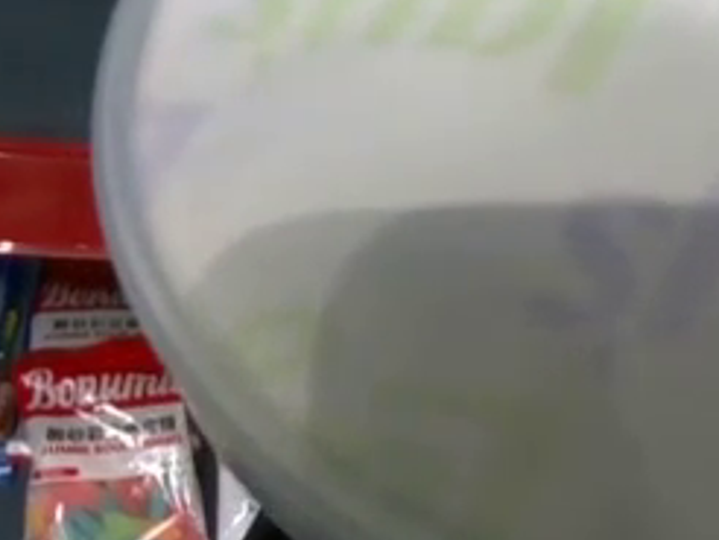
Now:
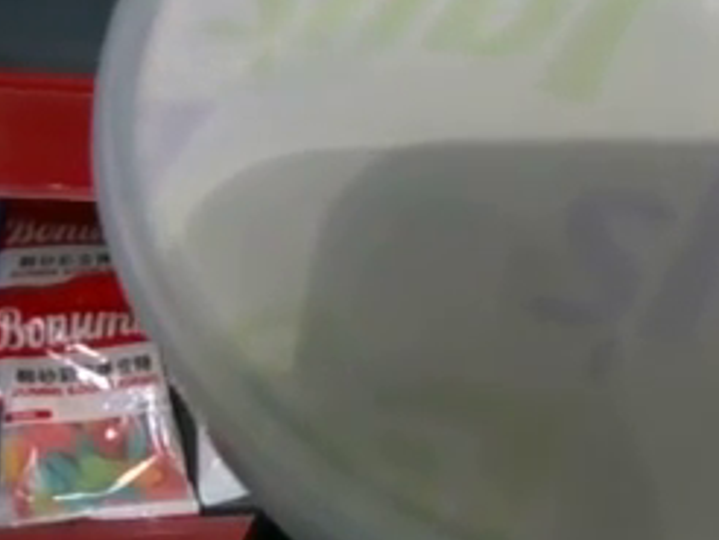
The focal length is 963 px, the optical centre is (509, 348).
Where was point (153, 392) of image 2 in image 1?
[176, 452]
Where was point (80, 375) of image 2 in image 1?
[107, 433]
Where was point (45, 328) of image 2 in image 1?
[75, 388]
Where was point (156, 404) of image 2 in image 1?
[179, 463]
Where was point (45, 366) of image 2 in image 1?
[74, 425]
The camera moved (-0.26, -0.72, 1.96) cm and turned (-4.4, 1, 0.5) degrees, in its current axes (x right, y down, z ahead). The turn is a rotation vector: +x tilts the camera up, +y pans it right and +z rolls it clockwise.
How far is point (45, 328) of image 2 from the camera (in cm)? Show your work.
Match in image 1: (75, 388)
Lens distortion: small
Corrected for the turn = (75, 388) rotated by (4.4, -1, -0.5) degrees = (55, 318)
Disparity in x = 55 − 45 = 10 px
Pixels from centre = 55 − 509 = -454 px
Depth = (focal length × move right − pixels from centre × move ahead) ÷ disparity = (963 × (-0.26) − (-454) × 1.96) ÷ 10 = (-250.38 − (-889.84)) ÷ 10 = 639.46 ÷ 10 = 63.9 cm
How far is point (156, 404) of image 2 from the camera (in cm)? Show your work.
Match in image 1: (179, 463)
Lens distortion: small
Corrected for the turn = (179, 463) rotated by (4.4, -1, -0.5) degrees = (163, 392)
Disparity in y = 392 − 404 = -12 px
Pixels from centre = 392 − 348 = 44 px
Depth = (focal length × move down − pixels from centre × move ahead) ÷ disparity = (963 × (-0.72) − 44 × 1.96) ÷ (-12) = (-693.36 − 86.24) ÷ (-12) = -779.6 ÷ (-12) = 65.0 cm
